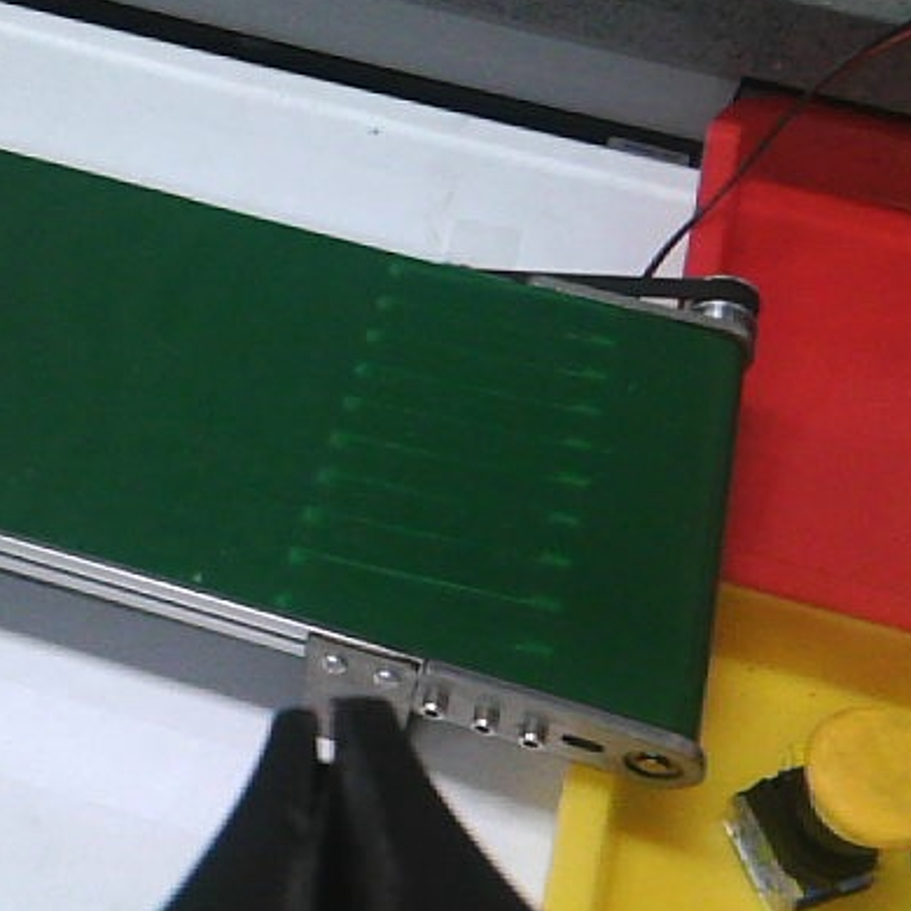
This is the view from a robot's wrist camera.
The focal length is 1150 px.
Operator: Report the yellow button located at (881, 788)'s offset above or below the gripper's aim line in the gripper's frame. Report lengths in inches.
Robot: 4.4 inches down
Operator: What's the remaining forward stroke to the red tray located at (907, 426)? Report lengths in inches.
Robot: approx. 13.4 inches
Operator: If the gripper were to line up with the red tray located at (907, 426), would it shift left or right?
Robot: right
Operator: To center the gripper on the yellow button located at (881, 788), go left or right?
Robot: right
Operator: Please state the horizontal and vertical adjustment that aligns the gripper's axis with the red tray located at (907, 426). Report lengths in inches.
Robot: 8.9 inches right, 2.7 inches down
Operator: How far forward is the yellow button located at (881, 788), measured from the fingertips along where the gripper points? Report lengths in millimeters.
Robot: approx. 160 millimeters
